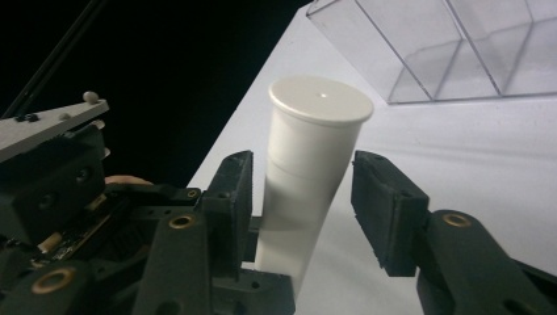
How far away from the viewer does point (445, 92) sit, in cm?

approximately 18.7 centimeters

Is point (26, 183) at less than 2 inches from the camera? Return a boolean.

false

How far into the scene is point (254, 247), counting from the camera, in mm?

approximately 134 millimeters

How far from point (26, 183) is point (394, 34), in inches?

approximately 7.6 inches

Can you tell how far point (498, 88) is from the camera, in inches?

approximately 6.4 inches

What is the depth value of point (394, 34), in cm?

approximately 16.3 centimeters

